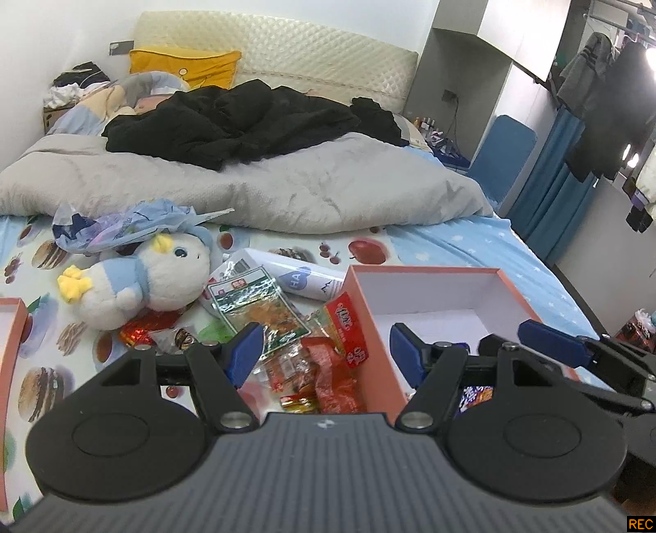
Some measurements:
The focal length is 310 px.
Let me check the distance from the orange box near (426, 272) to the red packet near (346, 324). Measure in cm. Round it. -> 18 cm
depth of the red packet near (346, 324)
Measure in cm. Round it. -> 42 cm
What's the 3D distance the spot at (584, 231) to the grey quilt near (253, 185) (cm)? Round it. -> 246 cm
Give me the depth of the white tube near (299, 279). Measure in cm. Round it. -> 50 cm
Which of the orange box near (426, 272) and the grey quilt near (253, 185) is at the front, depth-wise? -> the orange box
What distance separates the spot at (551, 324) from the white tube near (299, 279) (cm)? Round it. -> 66 cm
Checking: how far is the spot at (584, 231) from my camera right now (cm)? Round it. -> 177 cm
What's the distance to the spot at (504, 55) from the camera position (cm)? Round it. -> 140 cm
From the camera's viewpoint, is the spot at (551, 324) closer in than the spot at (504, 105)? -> yes
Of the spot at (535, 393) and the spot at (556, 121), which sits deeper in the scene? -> the spot at (556, 121)
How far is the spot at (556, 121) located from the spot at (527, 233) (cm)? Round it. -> 98 cm
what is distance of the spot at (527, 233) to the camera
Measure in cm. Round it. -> 217 cm
